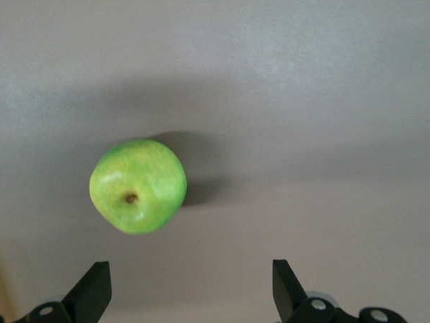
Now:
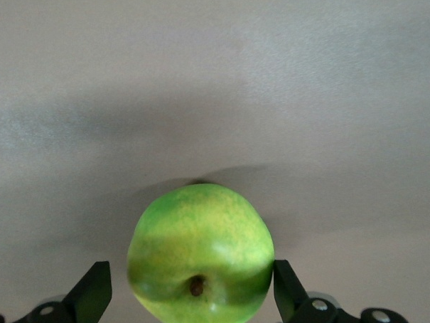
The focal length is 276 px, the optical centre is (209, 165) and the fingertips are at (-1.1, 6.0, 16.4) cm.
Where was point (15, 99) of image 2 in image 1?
[19, 74]
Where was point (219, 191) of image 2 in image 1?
[150, 142]
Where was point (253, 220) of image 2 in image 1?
[168, 160]
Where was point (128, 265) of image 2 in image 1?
[89, 185]
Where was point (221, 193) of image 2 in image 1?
[150, 144]
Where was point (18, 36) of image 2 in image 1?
[21, 30]
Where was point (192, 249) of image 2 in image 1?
[124, 173]
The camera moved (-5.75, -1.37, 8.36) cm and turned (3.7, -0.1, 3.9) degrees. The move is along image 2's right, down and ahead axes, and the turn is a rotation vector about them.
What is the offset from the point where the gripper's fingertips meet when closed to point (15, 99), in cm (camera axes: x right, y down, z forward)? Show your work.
Match in image 1: (19, 74)
Lens distortion: small
With the camera's turn undone = (19, 74) rotated by (-3.7, 0.1, -3.9) degrees = (18, 106)
Parallax in y = 106 - 99 = 7 px, too small to triangulate
Depth by eye ≈ 17.7 cm
Right of the camera ≈ -12.7 cm
Down from the camera ≈ -4.3 cm
Offset = (right, down, depth) - fingertips = (-12.7, -4.3, 17.7) - (-1.1, 6.0, 16.4) = (-11.6, -10.3, 1.3) cm
Between the fingers? no
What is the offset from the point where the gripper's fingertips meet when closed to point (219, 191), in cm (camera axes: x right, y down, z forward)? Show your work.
Match in image 1: (150, 142)
Lens distortion: small
With the camera's turn undone = (150, 142) rotated by (-3.7, 0.1, -3.9) degrees = (150, 164)
Parallax in x = 150 - 219 = -69 px
Pixels from centre = 150 - 209 = -59 px
Depth = (focal length · move right - pixels from centre · move ahead) / parallax = (276 · (-5.75) - (-59) · 8.36) / (-69) = (-1587 - (-493.24)) / (-69) = -1093.76 / (-69) = 15.9 cm
Right of the camera = (x - centre x) · depth / focal length = (219 - 209) · 15.9 / 276 = 0.6 cm
Down from the camera = (y - centre y) · depth / focal length = (191 - 165) · 15.9 / 276 = 1.5 cm
Offset = (right, down, depth) - fingertips = (0.6, 1.5, 15.9) - (-1.1, 6.0, 16.4) = (1.7, -4.5, -0.5) cm
Between the fingers? no
